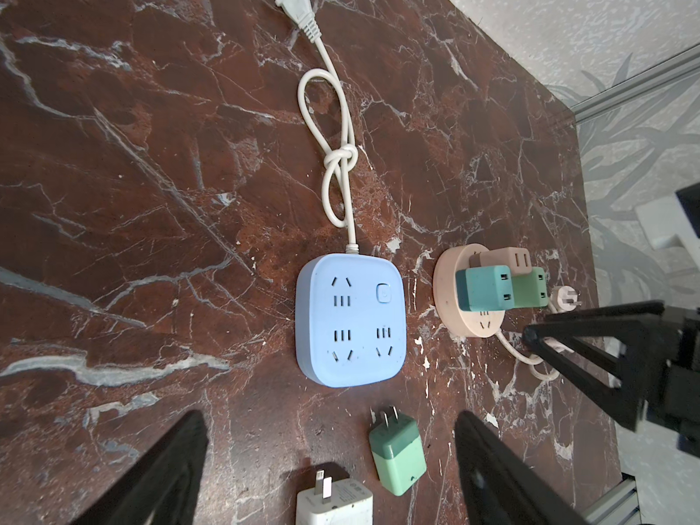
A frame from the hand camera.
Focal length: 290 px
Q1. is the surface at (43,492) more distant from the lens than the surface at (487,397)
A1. no

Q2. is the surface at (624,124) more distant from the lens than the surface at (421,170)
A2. yes

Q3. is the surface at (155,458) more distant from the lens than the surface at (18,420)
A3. no

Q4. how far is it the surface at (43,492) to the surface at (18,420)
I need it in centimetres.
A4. About 3.8 cm.

